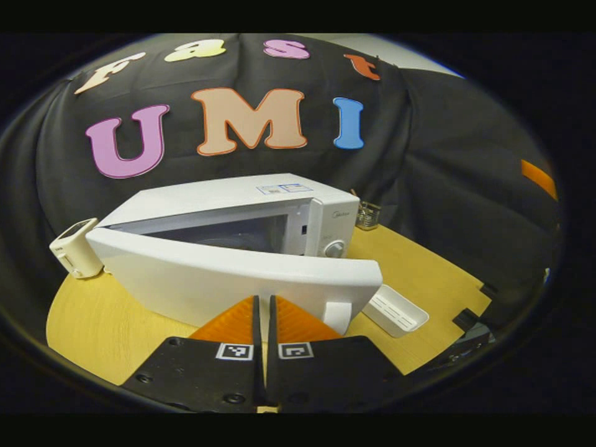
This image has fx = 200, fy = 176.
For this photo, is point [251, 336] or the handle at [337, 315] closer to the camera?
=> point [251, 336]
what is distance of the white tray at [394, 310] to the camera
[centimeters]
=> 28.9
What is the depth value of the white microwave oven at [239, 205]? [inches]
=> 9.8
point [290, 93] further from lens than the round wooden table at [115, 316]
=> yes
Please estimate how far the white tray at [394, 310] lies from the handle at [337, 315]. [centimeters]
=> 22.6
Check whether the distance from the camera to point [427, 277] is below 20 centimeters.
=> no
